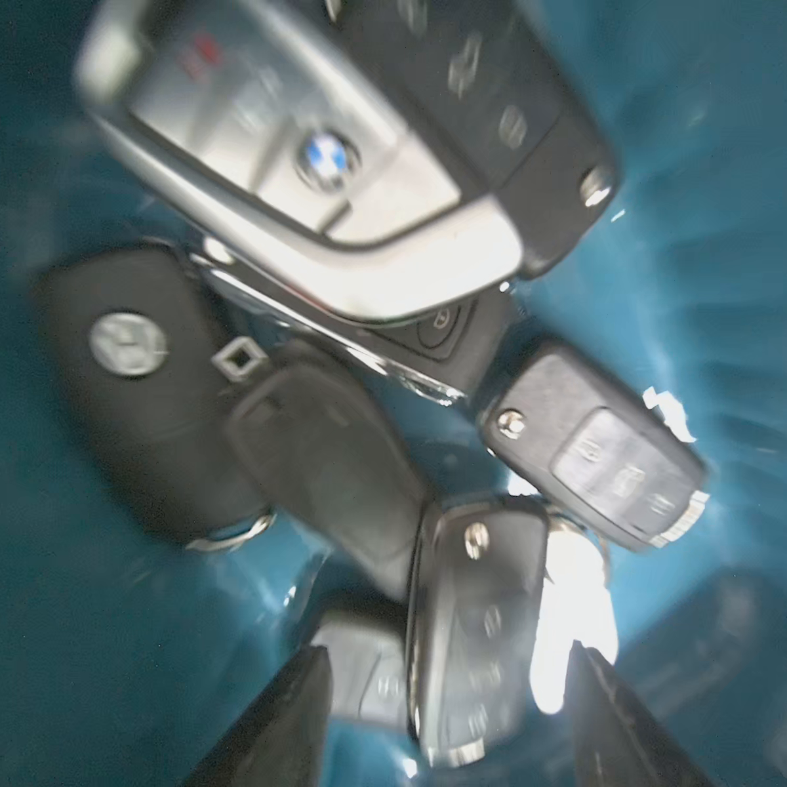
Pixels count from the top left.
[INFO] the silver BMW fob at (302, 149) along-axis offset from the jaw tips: 2.4 cm
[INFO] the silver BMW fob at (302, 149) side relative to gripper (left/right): Left
